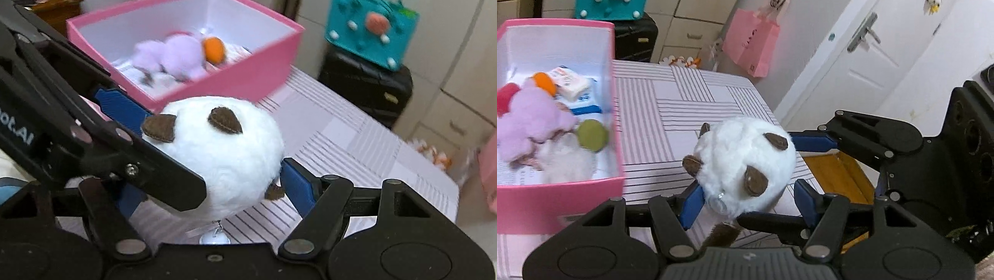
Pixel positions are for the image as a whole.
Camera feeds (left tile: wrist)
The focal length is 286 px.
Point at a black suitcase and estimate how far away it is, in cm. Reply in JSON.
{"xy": [367, 84], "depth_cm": 88.0}
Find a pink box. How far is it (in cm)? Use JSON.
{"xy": [256, 68], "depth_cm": 36.0}
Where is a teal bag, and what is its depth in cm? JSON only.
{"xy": [369, 29], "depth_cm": 80.9}
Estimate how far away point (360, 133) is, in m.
0.414
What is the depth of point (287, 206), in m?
0.301
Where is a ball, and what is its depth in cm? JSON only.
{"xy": [230, 152], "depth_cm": 12.7}
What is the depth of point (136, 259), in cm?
5.2
